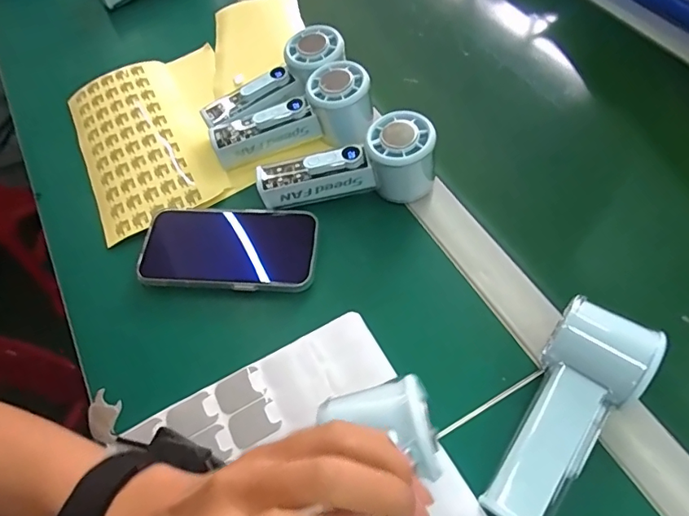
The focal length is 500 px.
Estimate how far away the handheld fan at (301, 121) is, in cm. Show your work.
Edges: (209, 130), (371, 97)
True size ≈ 15.4 cm
Apparent size = √((371 − 209)² + (130 − 97)²) = 165 px
Distance = focal length × true size ÷ apparent size = 500 × 15.4 ÷ 165 = 46.7 cm
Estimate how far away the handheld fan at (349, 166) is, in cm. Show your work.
Edges: (256, 169), (434, 160)
True size ≈ 15.4 cm
Apparent size = √((434 − 256)² + (169 − 160)²) = 178 px
Distance = focal length × true size ÷ apparent size = 500 × 15.4 ÷ 178 = 43.3 cm
